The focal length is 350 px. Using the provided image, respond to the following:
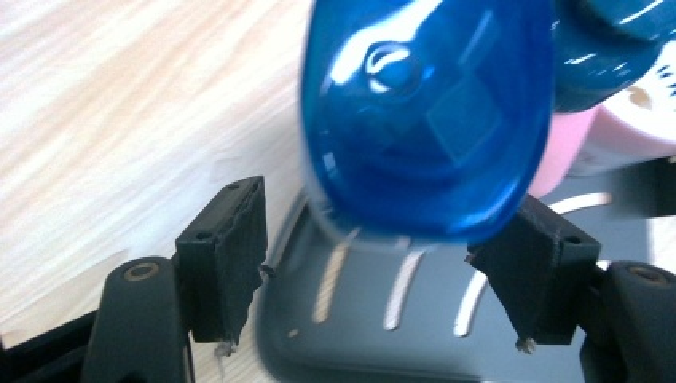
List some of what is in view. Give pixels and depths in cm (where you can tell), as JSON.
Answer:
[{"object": "dark grey slotted tray", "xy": [375, 351], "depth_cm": 19.4}, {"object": "glossy blue cap", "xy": [428, 120]}]

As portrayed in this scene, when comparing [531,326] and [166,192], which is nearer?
[531,326]

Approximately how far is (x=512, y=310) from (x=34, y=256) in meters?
0.25

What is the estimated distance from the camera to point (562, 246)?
0.230ft

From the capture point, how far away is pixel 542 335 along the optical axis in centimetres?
7.7

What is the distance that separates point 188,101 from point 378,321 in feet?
0.58

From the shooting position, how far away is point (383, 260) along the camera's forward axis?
7.95 inches

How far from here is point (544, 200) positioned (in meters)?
0.21

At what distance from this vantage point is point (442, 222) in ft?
0.23

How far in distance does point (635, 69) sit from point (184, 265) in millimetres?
114

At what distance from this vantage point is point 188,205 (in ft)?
0.68

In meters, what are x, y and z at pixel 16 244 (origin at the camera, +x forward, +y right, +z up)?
(0.201, -0.188, -0.031)

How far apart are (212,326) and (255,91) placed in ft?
0.56

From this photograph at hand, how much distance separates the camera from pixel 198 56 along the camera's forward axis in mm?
221

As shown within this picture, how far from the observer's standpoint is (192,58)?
221mm

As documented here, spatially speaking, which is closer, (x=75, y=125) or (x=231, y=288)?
(x=231, y=288)

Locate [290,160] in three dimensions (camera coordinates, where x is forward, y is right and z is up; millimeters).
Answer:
(212, -29, 19)

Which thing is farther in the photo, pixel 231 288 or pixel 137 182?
pixel 137 182
